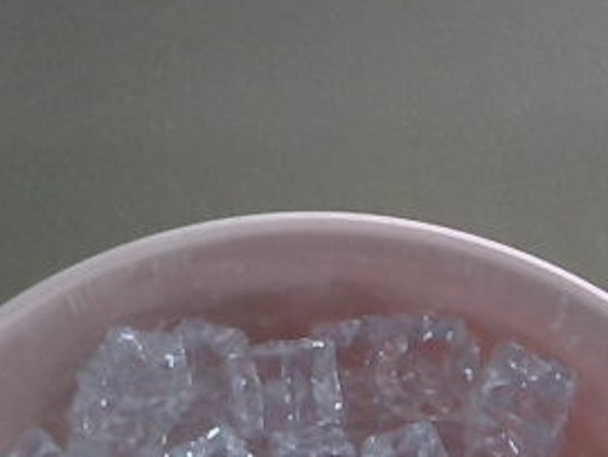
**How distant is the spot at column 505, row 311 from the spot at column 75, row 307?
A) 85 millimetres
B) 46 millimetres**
A

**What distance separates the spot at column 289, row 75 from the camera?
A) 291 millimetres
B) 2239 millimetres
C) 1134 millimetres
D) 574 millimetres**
A

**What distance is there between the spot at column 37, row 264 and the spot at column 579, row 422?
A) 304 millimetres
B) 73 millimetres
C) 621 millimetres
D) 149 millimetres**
D

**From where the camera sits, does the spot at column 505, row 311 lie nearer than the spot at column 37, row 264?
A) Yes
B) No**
A

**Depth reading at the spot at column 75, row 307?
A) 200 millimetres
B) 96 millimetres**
A

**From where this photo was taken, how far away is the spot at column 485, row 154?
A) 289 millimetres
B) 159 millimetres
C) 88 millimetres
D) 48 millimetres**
A

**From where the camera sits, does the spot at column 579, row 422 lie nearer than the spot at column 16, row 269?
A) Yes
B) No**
A

